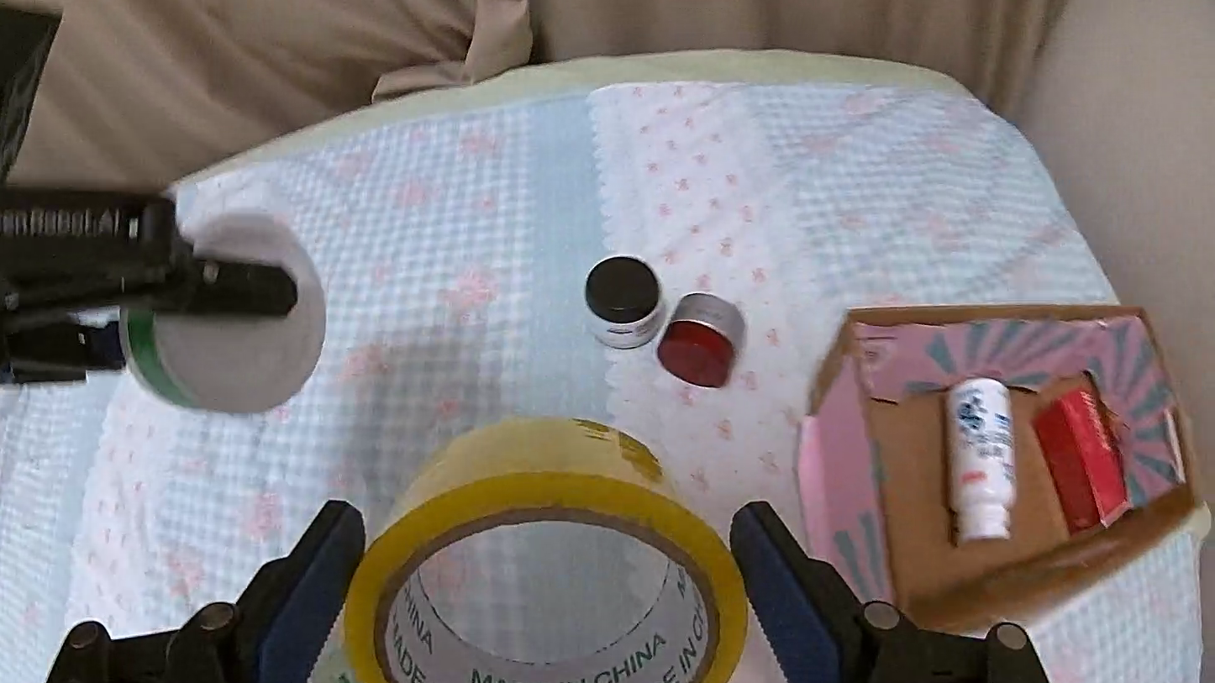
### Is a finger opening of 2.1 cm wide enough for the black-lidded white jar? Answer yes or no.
No.

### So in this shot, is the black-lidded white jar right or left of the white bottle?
Left.

